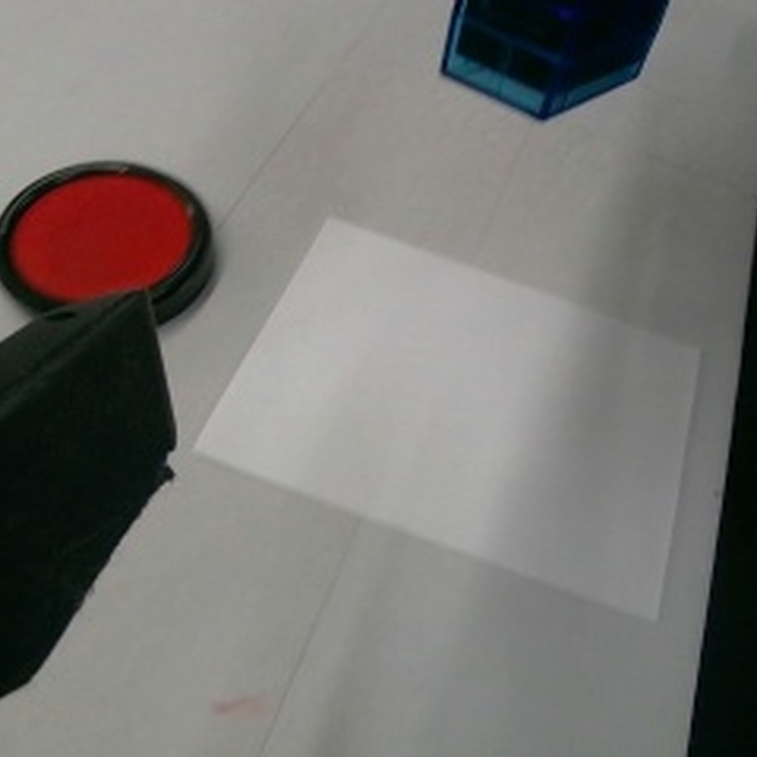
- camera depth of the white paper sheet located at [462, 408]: 23.0 centimeters
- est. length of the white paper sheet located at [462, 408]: 15.0 centimeters
